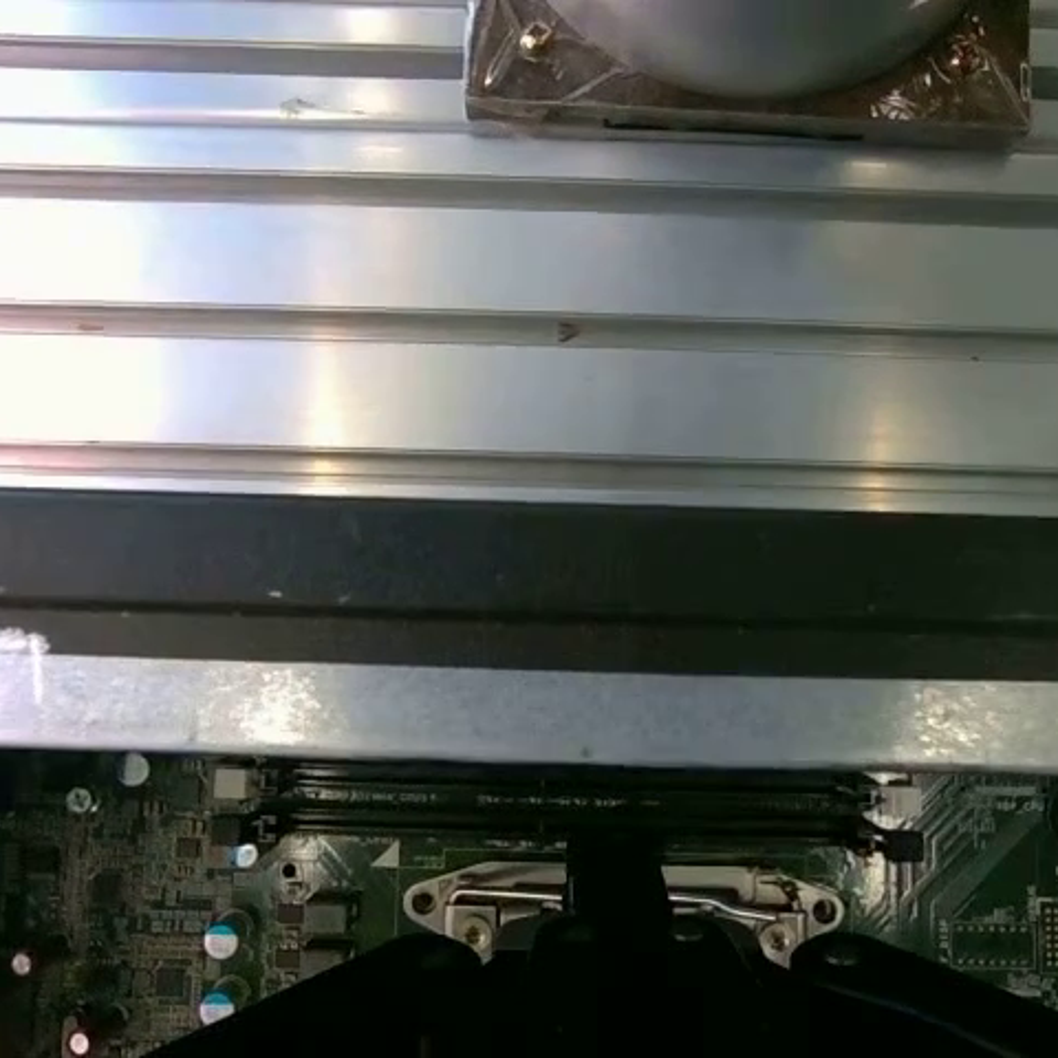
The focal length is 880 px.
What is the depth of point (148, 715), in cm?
6.2
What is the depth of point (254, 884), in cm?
20.4
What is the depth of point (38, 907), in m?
0.203
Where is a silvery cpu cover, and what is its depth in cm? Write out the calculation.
Location: (902, 71)
Edges: (468, 72), (1028, 72)
Size in pixels = 1028 − 468 = 560 px
Physical size ≈ 15.9 cm
Depth = focal length × physical size ÷ size in pixels = 880 × 15.9 ÷ 560 = 25.0 cm
